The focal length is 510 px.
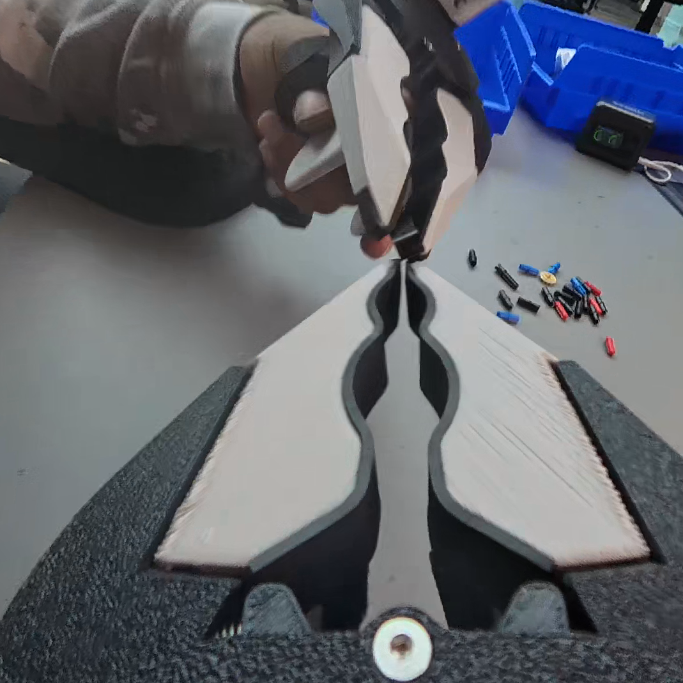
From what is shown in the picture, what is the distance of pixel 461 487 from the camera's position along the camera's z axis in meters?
0.072

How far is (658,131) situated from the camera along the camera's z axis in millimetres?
631

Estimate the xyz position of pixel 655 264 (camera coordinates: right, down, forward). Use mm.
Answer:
(280, -69, 420)

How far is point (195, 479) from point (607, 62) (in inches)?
26.78

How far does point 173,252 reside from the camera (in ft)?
1.056

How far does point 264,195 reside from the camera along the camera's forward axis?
371 millimetres

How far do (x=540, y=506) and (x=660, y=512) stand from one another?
1.6cm

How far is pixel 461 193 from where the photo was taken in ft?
0.608

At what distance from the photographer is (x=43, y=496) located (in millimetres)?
211

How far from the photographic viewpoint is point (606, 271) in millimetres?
397

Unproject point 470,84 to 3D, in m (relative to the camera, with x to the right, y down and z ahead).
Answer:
(0.062, -0.121, 0.229)

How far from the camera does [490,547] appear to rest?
0.222 ft

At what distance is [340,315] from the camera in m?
0.111

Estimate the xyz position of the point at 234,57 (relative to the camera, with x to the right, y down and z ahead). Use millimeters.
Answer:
(-52, -145, 264)
